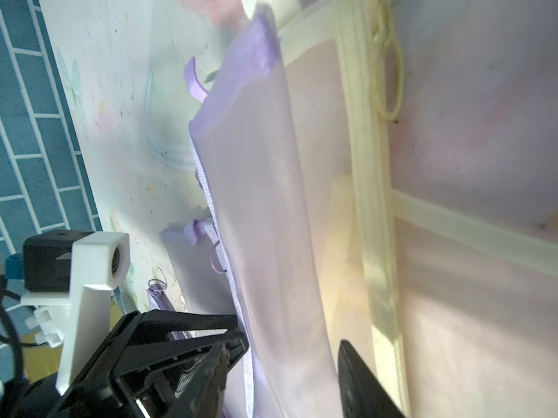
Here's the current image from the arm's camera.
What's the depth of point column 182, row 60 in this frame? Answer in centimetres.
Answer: 16.6
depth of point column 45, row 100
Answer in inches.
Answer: 16.2
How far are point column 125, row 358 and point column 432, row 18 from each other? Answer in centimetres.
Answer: 21.8
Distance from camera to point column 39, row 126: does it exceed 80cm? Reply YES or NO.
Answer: NO
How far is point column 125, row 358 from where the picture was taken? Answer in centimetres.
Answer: 14.5
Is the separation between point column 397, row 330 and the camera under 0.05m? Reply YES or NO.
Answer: NO
